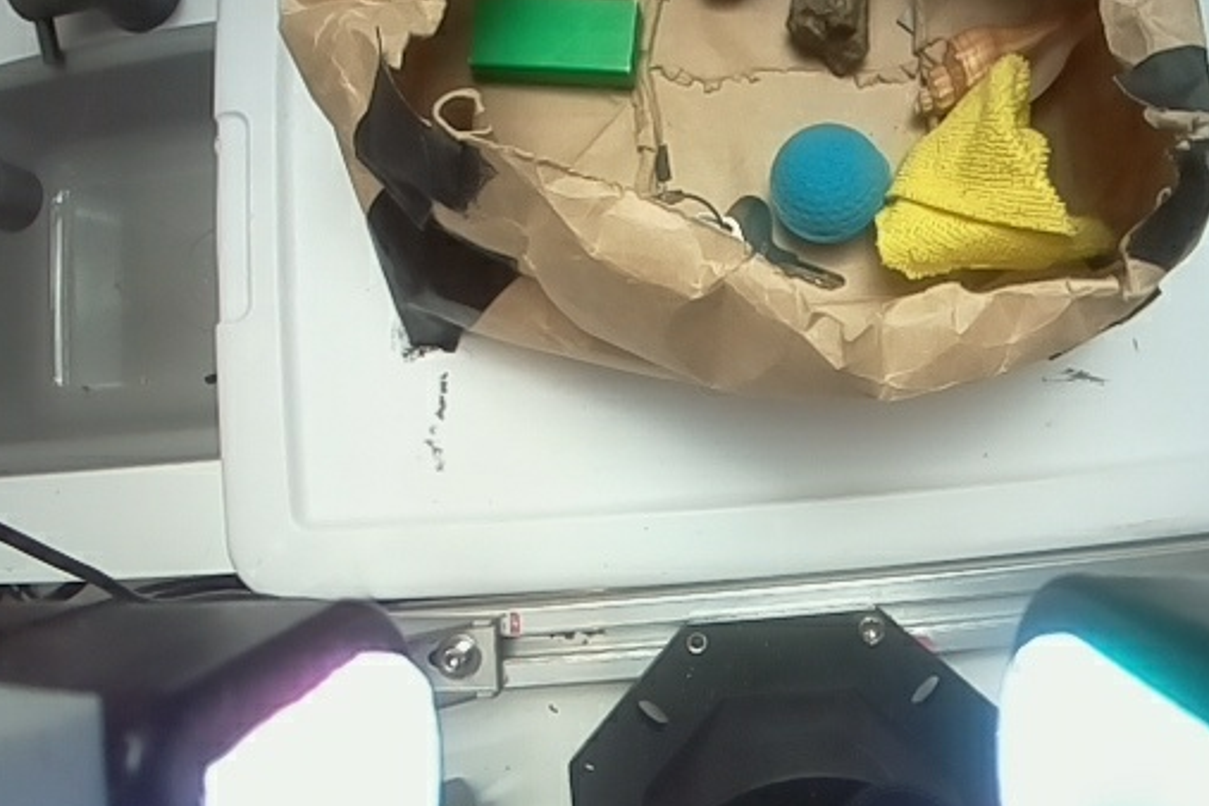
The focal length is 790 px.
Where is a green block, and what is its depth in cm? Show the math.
Location: (556, 39)
Endpoints: (473, 36), (642, 44)
Apparent span = √((642 − 473)² + (44 − 36)²) = 169 px
Actual span ≈ 6.5 cm
Distance from the camera = focal length × actual span ÷ apparent span = 790 × 6.5 ÷ 169 = 30.4 cm
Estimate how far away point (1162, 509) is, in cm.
28.8
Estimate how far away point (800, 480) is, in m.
0.29
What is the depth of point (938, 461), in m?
0.29
